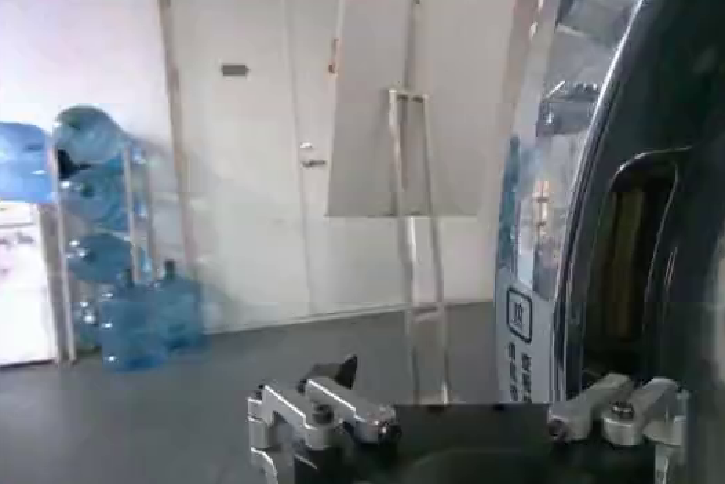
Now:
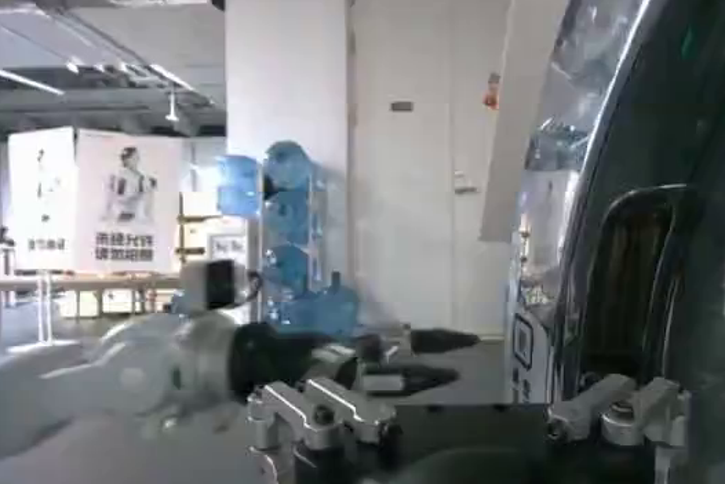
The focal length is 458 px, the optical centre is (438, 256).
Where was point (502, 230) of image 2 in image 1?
[350, 205]
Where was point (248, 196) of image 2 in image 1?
[36, 175]
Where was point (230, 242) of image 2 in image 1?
[14, 233]
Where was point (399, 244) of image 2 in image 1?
[243, 225]
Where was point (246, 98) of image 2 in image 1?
[17, 49]
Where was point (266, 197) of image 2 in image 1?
[63, 176]
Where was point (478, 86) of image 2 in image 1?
[321, 51]
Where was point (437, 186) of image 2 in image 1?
[283, 160]
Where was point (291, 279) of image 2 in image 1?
[109, 273]
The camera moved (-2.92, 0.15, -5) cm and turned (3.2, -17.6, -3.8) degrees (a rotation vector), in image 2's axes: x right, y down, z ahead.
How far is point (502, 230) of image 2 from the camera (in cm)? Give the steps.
Match in image 1: (350, 205)
Lens distortion: small
Without the rotation = (350, 205) rotated by (-3.2, 17.6, 3.8) degrees = (495, 230)
Disparity in x = 495 − 502 = -7 px, too small to triangulate
Estimated depth ≈ 144.3 cm
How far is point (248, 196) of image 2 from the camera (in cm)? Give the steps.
Match in image 1: (36, 175)
Lens distortion: small
Without the rotation = (36, 175) rotated by (-3.2, 17.6, 3.8) degrees = (243, 196)
Disparity in x = 243 − 248 = -5 px, too small to triangulate
Estimated depth ≈ 321.3 cm
